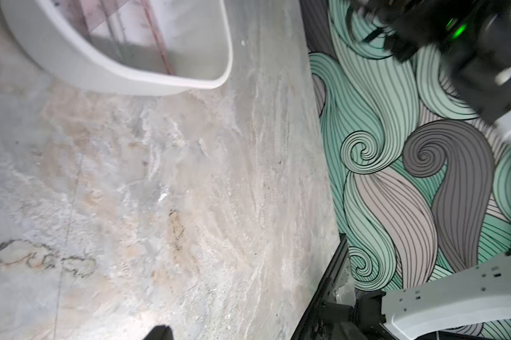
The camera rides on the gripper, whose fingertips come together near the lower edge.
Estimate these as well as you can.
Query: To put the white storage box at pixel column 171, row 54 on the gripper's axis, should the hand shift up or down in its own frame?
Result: Up.
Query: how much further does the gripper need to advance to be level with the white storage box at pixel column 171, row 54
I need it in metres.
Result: 0.234 m.
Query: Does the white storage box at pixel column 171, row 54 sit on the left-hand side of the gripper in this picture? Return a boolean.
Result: True
